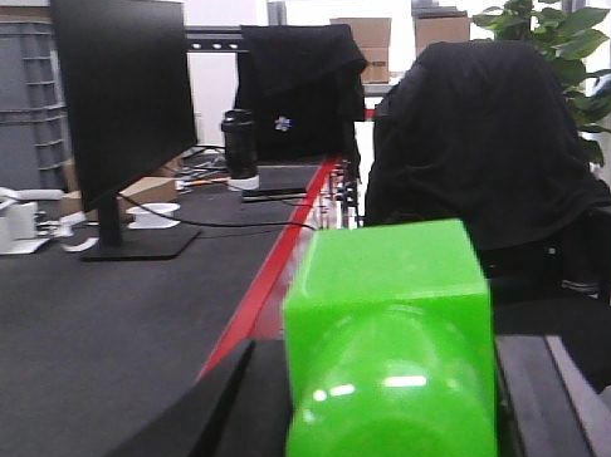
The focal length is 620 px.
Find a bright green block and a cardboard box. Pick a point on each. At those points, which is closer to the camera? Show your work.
Bright green block: pixel (392, 443), depth ≈ 7.6 cm
Cardboard box: pixel (443, 28), depth ≈ 273.5 cm
Comparison: 7.6 < 273.5
Closer: bright green block
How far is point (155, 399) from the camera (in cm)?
68.2
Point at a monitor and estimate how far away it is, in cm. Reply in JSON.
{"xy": [121, 48], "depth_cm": 107.1}
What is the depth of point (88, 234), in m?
1.283
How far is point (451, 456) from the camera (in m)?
0.077
